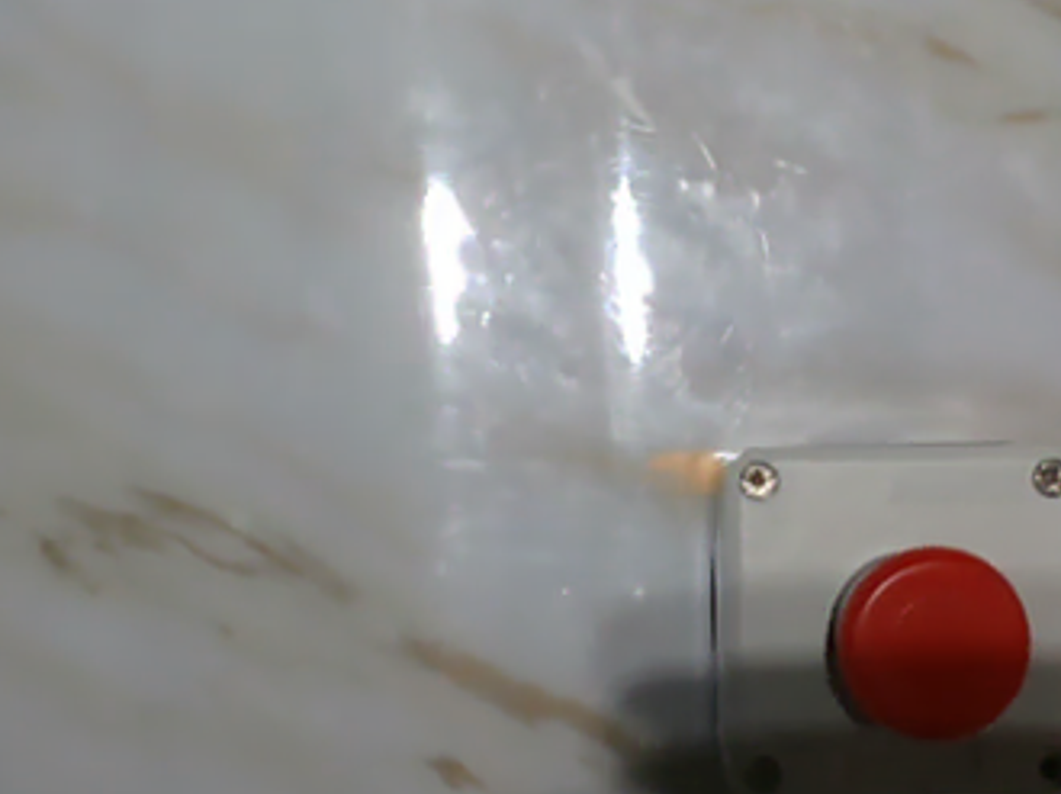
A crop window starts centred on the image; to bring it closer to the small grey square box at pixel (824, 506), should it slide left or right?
right
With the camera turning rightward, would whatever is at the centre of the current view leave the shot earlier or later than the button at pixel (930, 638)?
earlier
